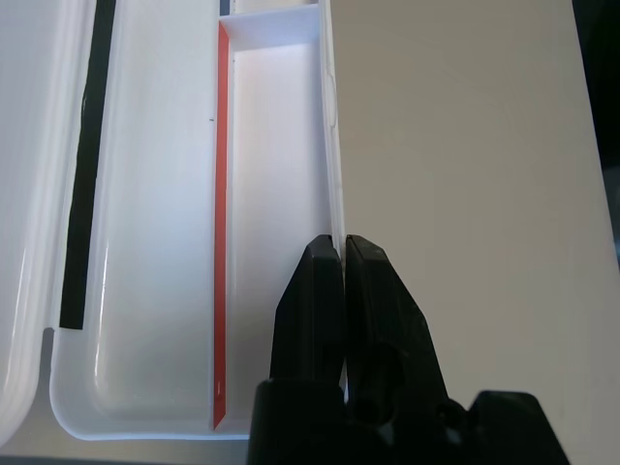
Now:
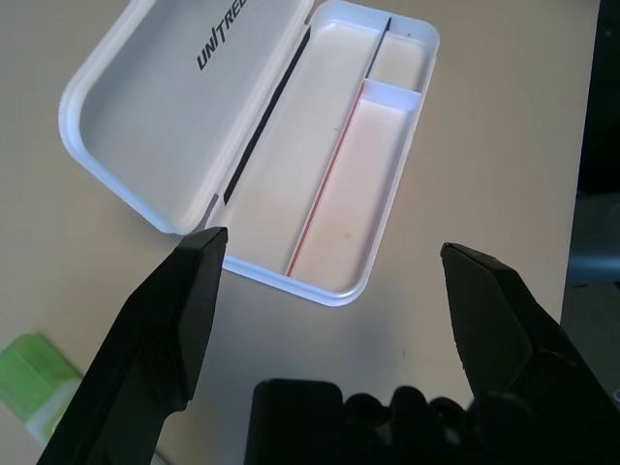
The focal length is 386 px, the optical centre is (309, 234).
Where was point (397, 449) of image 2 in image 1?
on the gripper
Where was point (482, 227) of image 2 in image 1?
[520, 292]
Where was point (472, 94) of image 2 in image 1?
[457, 117]
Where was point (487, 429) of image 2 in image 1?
on the gripper
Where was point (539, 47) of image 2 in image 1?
[518, 43]
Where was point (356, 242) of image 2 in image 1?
hidden
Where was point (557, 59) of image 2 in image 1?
[543, 53]
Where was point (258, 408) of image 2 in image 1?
on the gripper
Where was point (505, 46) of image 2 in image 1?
[478, 48]
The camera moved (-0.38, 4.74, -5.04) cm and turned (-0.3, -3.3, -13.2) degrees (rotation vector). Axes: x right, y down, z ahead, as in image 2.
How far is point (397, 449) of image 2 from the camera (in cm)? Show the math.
In image 1: it moves with the camera, so can't triangulate
Estimated depth: about 5.7 cm
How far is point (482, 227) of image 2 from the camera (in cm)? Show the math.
In image 1: (520, 292)
Lens distortion: small
Without the rotation = (520, 292) rotated by (0.3, 3.3, 13.2) degrees = (530, 343)
Parallax in y = 343 - 227 = 116 px
Pixels from centre = 343 - 234 = 109 px
Depth = (focal length * move down - pixels from centre * move ahead) / parallax = (386 * 4.74 - 109 * (-5.04)) / 116 = (1829.64 - (-549.36)) / 116 = 2379 / 116 = 20.5 cm
